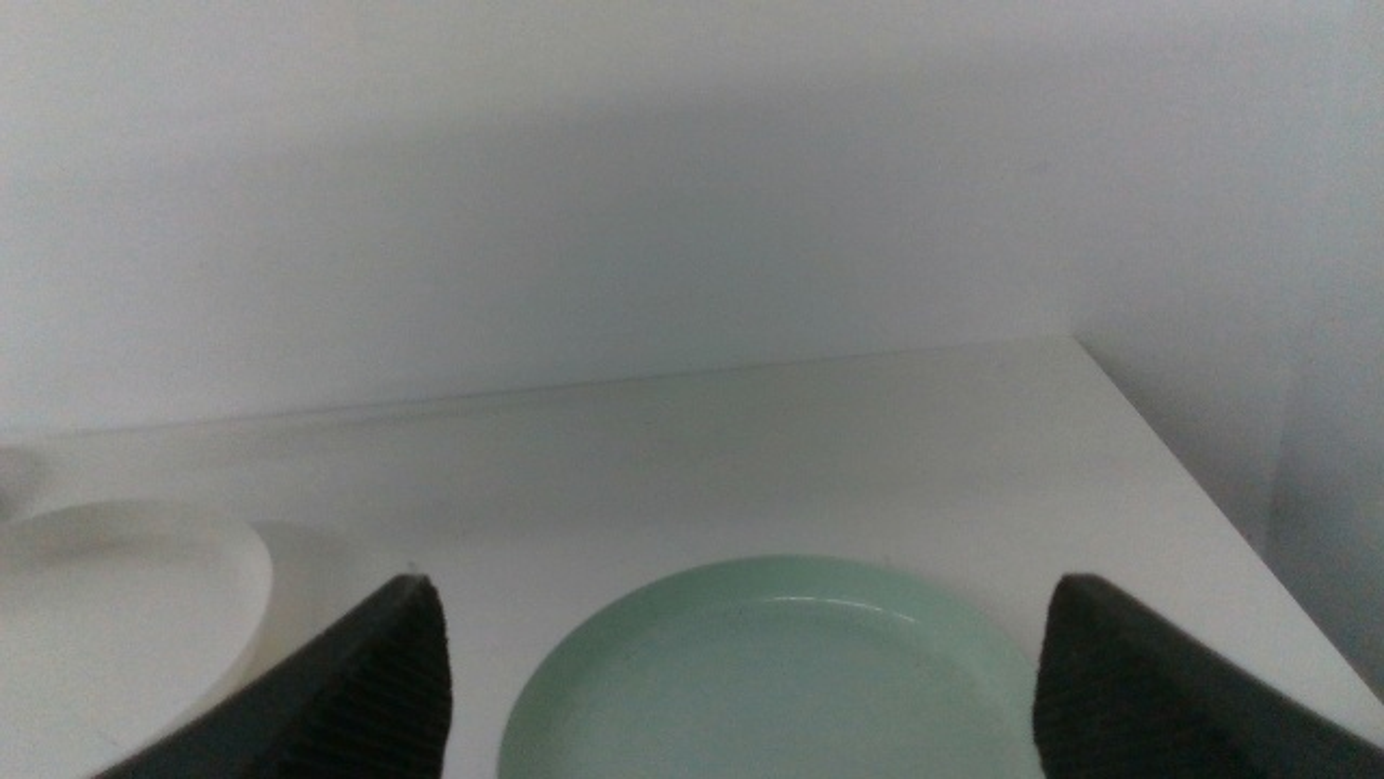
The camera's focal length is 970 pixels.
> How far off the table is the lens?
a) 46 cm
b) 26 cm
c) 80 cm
b
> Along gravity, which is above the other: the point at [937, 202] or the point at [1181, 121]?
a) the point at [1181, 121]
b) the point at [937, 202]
a
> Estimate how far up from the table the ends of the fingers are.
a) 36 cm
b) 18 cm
b
